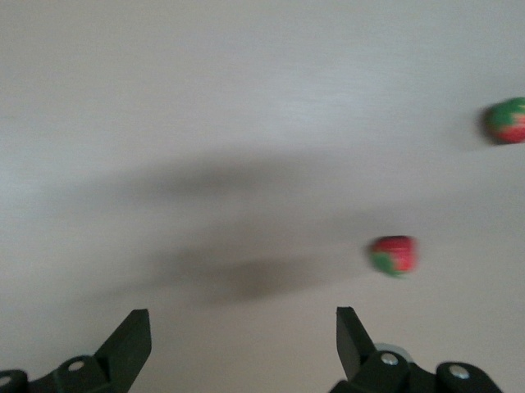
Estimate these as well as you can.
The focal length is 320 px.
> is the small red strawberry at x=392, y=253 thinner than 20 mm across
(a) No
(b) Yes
a
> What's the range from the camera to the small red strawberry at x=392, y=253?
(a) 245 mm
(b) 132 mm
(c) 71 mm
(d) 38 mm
a
